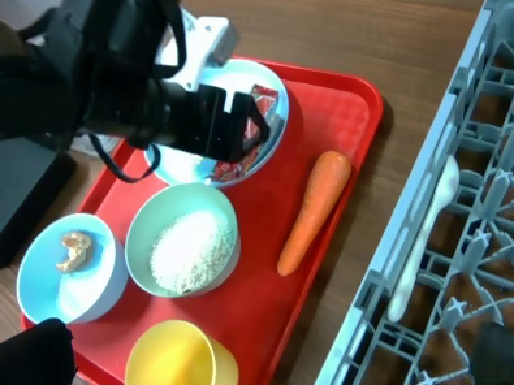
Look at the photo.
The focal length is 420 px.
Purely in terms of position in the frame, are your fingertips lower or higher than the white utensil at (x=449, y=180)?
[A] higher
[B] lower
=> [B]
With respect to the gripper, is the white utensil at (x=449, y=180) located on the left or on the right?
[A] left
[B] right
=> [B]
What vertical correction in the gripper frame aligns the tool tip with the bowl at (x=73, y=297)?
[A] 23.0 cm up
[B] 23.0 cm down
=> [B]
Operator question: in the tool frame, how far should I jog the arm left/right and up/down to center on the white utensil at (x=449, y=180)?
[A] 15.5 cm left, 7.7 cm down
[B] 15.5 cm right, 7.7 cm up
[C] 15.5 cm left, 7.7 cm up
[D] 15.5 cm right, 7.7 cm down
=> [D]
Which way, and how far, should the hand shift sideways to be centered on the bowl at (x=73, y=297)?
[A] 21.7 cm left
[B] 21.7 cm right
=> [A]
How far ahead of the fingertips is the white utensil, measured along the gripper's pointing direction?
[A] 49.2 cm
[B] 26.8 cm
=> [B]
